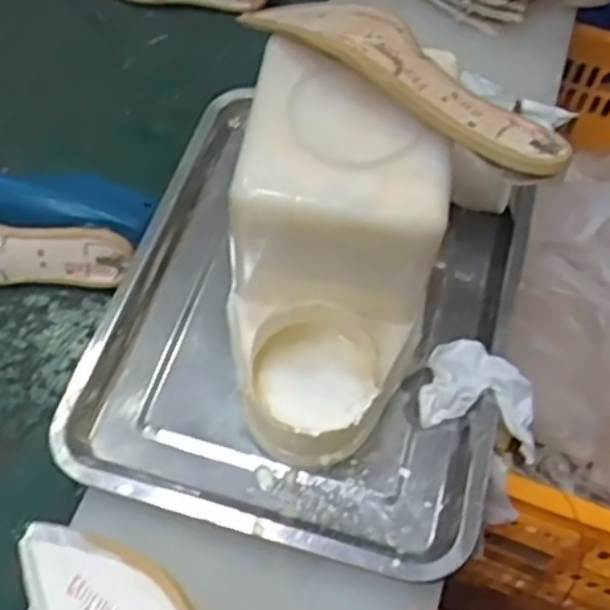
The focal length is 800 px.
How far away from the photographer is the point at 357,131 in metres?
0.49

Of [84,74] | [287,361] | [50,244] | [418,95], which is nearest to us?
[418,95]

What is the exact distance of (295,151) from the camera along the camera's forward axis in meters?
0.49

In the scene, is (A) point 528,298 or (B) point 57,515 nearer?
(B) point 57,515

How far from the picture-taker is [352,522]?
53.9cm

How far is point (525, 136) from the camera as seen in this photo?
1.574ft

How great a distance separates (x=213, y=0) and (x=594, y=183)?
563 mm

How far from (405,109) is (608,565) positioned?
498 mm

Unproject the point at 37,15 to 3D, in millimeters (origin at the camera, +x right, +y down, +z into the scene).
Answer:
(-289, -312, 863)

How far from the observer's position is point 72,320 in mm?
671

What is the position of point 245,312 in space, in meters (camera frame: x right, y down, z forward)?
(-0.042, 0.006, 0.564)

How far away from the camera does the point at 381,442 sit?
1.844 ft

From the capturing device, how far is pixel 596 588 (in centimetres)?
82.2

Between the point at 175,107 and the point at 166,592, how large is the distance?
54.6 centimetres

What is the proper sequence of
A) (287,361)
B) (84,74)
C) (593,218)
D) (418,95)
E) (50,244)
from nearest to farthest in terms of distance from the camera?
(418,95) → (287,361) → (50,244) → (84,74) → (593,218)

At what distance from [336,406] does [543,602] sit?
0.54 metres

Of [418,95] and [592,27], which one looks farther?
[592,27]

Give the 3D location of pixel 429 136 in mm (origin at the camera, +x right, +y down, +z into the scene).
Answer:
(74, -100, 485)

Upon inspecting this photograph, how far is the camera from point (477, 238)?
67.0cm

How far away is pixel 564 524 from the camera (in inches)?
26.65

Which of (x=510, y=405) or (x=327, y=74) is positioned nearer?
(x=327, y=74)

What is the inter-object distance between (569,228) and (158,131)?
1.571 feet

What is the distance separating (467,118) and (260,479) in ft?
0.89
